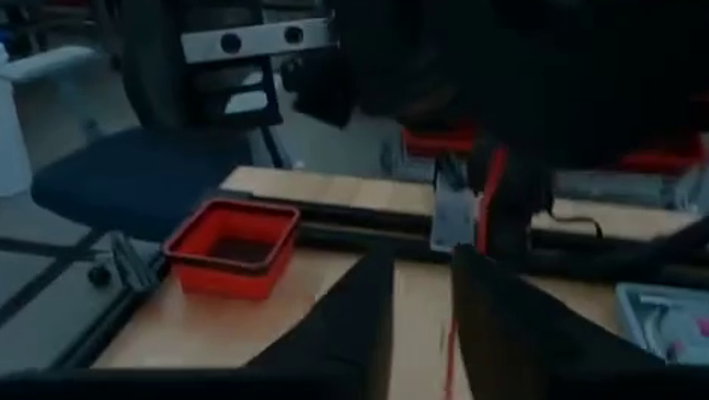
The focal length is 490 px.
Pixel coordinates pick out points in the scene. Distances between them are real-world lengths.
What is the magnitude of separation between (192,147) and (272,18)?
1336mm

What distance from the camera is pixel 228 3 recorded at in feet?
0.526

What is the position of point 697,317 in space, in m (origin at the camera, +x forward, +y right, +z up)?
(0.459, 0.334, -0.115)

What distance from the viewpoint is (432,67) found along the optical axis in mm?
141

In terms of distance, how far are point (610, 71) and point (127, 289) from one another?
50.7 centimetres

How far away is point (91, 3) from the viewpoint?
3.517 metres

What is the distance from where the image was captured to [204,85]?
0.159 metres

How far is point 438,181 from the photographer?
2.249 feet

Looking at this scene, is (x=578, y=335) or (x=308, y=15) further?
(x=308, y=15)

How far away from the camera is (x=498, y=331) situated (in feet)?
0.242

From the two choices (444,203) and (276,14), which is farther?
(444,203)

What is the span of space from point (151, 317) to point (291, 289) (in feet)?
0.457

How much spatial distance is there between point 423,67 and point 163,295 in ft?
1.499

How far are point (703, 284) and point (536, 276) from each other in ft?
0.575

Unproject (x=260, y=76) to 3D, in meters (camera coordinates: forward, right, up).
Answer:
(0.165, -0.032, 0.042)

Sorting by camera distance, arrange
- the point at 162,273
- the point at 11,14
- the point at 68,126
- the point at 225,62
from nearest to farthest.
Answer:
the point at 225,62
the point at 162,273
the point at 68,126
the point at 11,14

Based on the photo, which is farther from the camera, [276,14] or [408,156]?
[408,156]

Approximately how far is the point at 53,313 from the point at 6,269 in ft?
1.161

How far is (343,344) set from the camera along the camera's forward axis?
64 mm

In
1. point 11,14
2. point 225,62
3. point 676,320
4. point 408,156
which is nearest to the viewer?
point 225,62

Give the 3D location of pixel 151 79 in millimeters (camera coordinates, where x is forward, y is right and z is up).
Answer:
(1482, -608, 363)

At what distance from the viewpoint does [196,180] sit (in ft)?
4.090

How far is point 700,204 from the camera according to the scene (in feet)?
6.914
